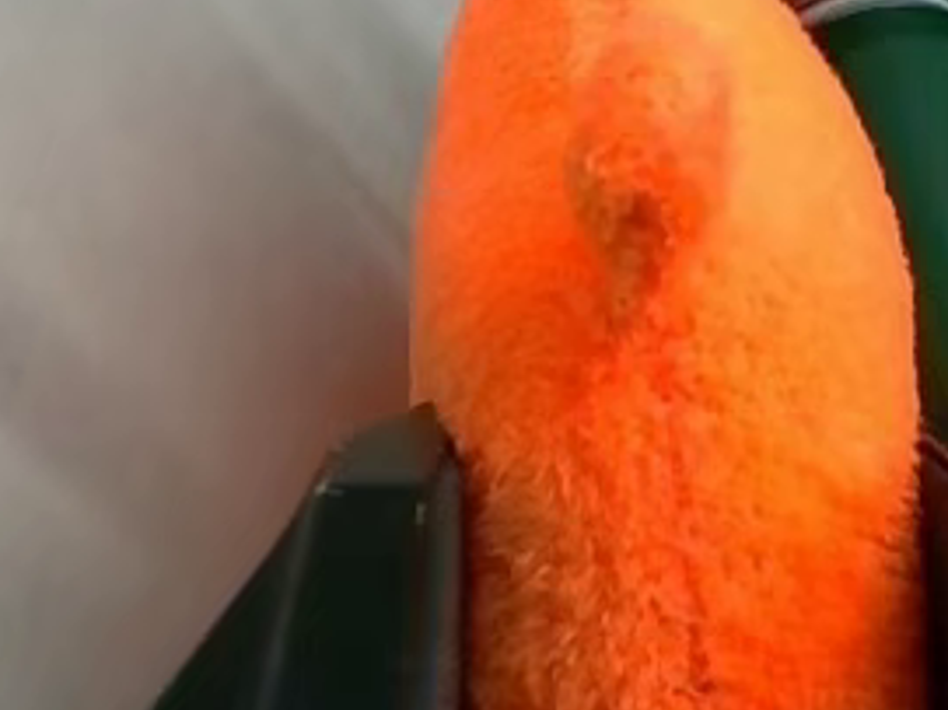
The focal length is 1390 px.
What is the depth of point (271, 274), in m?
0.132
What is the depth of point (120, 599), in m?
0.099
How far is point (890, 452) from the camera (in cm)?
8.5
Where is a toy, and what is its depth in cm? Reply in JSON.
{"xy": [662, 536], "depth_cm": 7.8}
